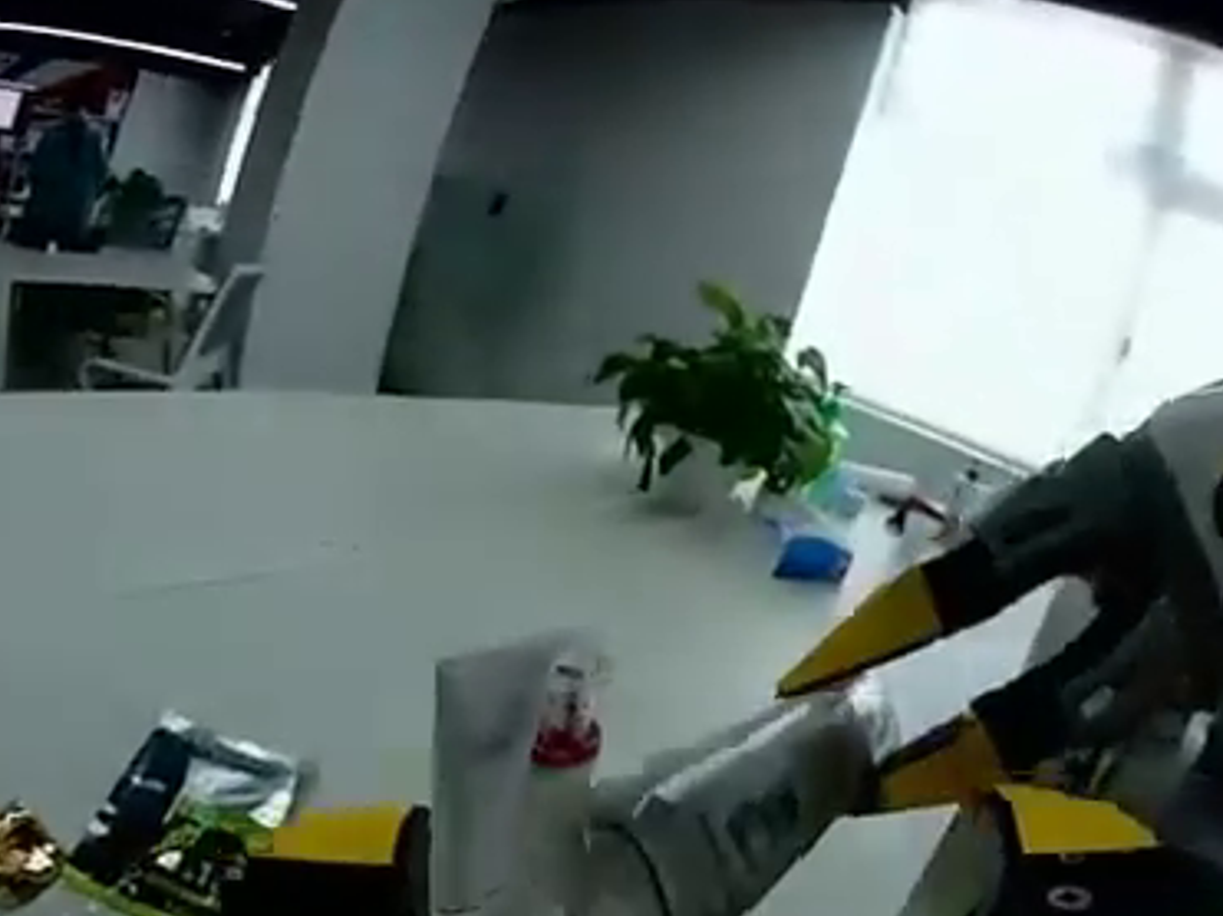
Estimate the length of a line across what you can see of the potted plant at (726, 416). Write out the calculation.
Real size ≈ 31.9 cm
Opposite edges: (668, 340), (784, 492)
Size in the image = √((784 - 668)² + (492 - 340)²) = 191 px
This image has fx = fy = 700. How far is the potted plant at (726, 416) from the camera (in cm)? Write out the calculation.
Depth = focal length · real size / size in the image = 700 · 31.9 / 191 = 116.9 cm
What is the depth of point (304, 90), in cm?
215.9
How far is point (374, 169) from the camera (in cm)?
254.5
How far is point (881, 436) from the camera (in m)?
2.499
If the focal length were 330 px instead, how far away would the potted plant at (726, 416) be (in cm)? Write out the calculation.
Depth = focal length · real size / size in the image = 330 · 31.9 / 191 = 55.1 cm
